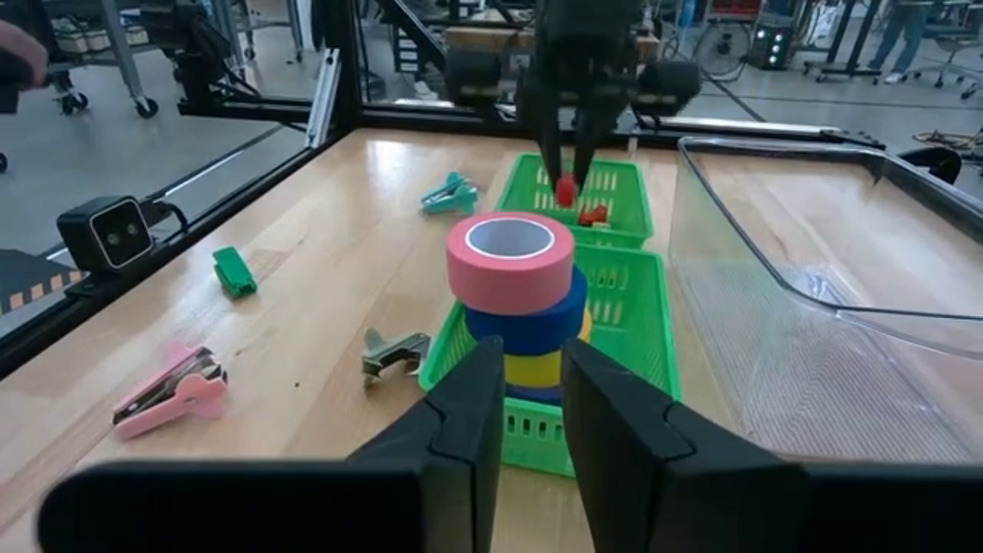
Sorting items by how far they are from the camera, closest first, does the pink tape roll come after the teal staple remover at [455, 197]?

no

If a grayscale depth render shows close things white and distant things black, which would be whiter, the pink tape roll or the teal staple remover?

the pink tape roll

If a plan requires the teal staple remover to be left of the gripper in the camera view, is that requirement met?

yes

